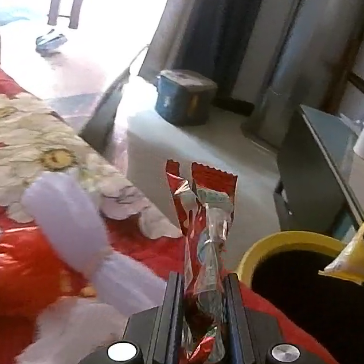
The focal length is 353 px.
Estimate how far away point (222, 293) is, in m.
0.105
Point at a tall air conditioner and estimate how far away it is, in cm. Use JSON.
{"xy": [321, 5], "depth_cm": 156.7}
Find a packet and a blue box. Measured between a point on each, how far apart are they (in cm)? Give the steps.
Packet: pixel (359, 260), depth: about 23.6 cm
Blue box: pixel (186, 97), depth: about 184.7 cm
Difference across the image: about 62.1 cm
Depth difference = 184.7 - 23.6 = 161.1 cm
Straight-line distance = sqrt(difference across the image^2 + depth difference^2) = sqrt(62.1^2 + 161.1^2) = 172.7 cm
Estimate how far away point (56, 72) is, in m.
1.008
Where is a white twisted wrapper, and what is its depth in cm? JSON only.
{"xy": [86, 234], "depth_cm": 22.7}
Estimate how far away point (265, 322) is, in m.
0.090
